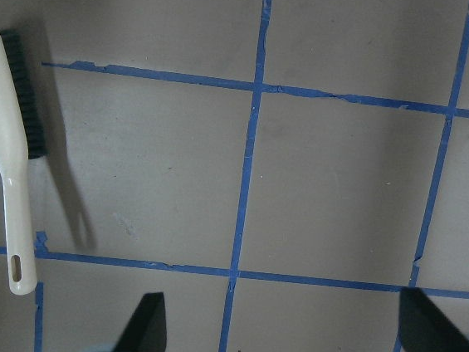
- Say how far the tool tip is from the brush at (x=13, y=151). Answer in centimeters. Return JSON.
- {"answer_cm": 37.1}
